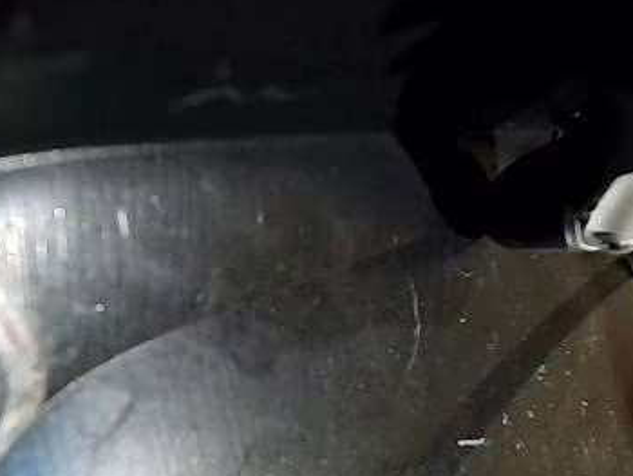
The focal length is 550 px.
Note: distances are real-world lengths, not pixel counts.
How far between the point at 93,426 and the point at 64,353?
0.035 ft

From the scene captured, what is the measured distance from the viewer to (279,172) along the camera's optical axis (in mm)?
99

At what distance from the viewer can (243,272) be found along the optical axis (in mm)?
87

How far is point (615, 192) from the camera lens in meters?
0.076

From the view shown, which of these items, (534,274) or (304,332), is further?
(534,274)

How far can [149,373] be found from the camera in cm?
7.8

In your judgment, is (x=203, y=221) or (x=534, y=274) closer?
(x=203, y=221)

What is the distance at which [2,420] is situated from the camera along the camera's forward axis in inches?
2.66

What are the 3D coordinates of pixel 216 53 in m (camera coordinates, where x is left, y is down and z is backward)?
(0.014, -0.026, -0.083)

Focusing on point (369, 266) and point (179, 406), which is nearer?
point (179, 406)

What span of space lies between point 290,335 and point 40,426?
39 millimetres

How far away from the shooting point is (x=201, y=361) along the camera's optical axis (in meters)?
0.082

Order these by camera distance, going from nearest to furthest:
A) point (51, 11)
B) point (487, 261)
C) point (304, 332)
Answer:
point (51, 11)
point (304, 332)
point (487, 261)

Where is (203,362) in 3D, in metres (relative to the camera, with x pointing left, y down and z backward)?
(0.017, 0.019, -0.082)

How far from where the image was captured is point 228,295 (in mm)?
86

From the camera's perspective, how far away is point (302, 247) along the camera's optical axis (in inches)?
3.77

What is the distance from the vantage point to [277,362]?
0.088 metres

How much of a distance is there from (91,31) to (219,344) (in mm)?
45

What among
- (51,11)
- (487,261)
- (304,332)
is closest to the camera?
(51,11)

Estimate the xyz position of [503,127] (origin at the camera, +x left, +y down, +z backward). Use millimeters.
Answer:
(-32, -18, -97)

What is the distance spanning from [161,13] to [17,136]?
2.5cm

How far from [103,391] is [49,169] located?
32mm
